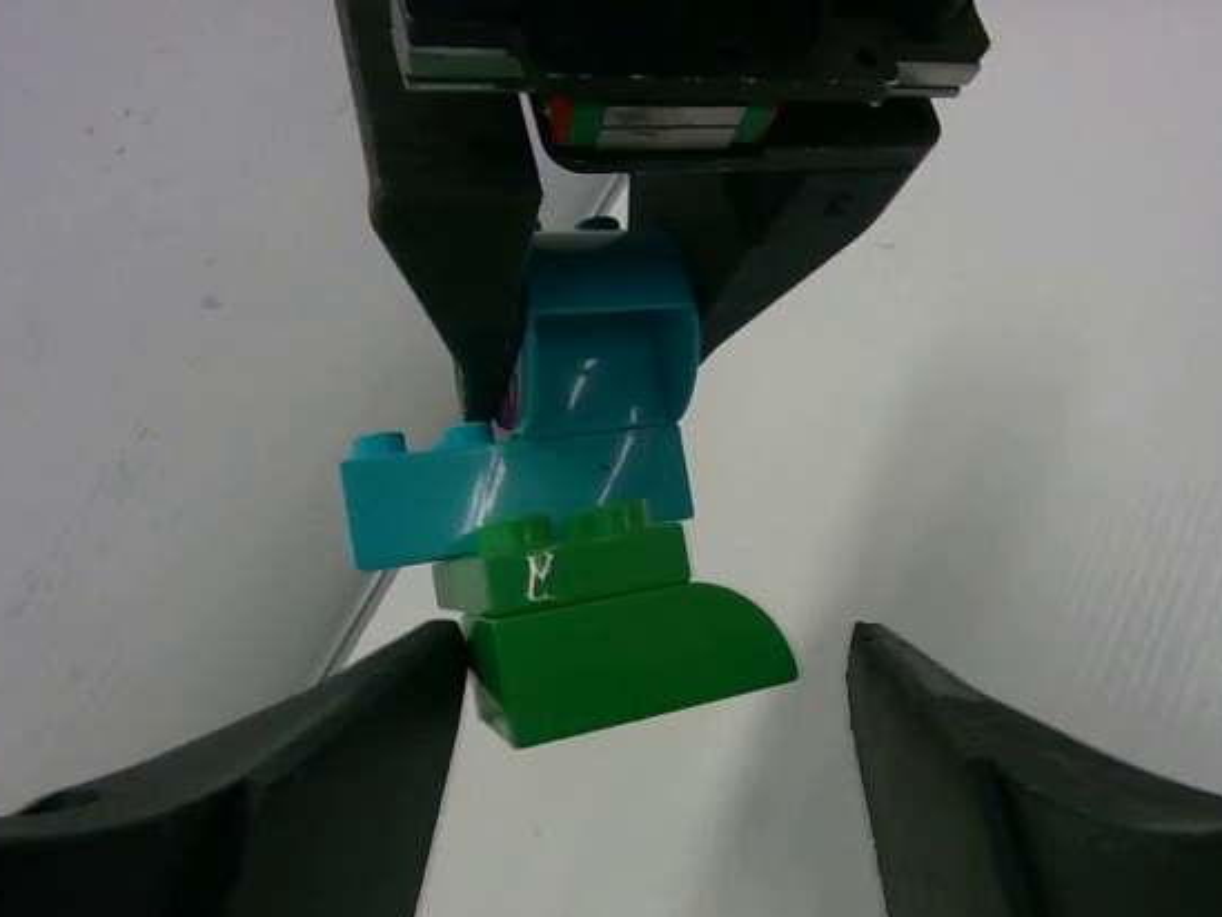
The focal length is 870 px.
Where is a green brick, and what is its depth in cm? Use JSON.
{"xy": [615, 662], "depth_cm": 13.5}
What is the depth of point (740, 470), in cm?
37.8
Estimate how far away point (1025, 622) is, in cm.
27.7
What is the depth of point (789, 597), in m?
0.333
